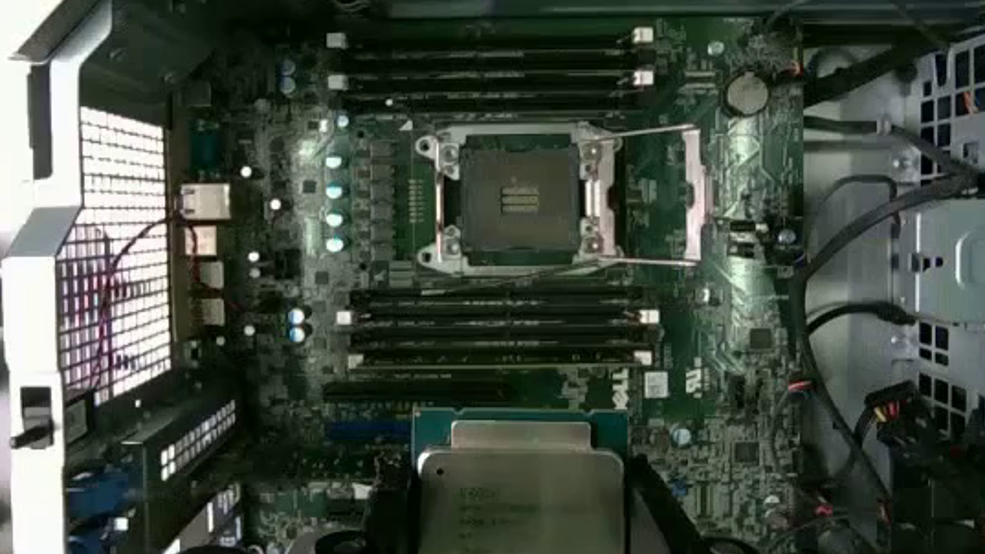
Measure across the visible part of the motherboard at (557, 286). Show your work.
Actual span ≈ 29.3 cm
Edges: (189, 292), (785, 283)
Span in the image = √((785 - 189)² + (292 - 283)²) = 596 px
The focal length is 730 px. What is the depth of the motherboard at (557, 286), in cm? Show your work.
Distance from the camera = focal length × actual span / span in the image = 730 × 29.3 / 596 = 35.9 cm
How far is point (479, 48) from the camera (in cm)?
36.0
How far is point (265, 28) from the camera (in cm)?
35.7
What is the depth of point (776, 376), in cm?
36.2
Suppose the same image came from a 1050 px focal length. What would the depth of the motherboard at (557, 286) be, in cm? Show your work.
Distance from the camera = focal length × actual span / span in the image = 1050 × 29.3 / 596 = 51.6 cm
